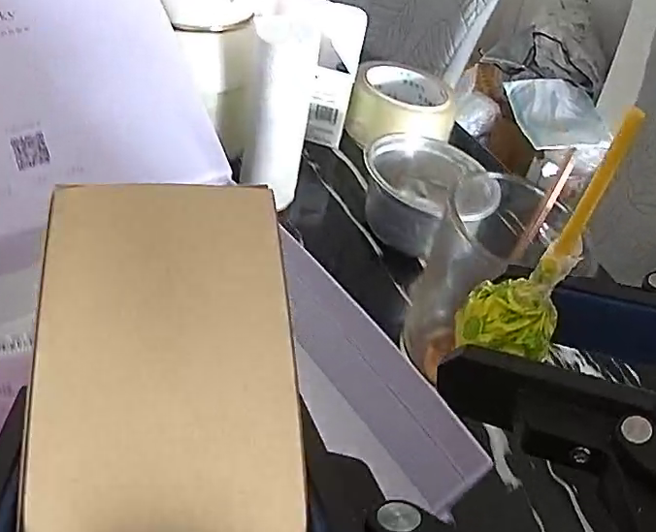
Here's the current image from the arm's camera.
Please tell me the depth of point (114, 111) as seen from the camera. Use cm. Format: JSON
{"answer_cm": 31.2}
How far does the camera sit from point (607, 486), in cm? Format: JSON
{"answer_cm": 10.5}
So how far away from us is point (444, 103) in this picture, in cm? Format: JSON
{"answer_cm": 52.8}
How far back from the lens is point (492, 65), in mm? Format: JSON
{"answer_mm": 1935}
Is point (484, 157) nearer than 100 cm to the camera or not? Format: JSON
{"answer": true}
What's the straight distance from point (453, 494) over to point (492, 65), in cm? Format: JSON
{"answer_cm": 194.0}
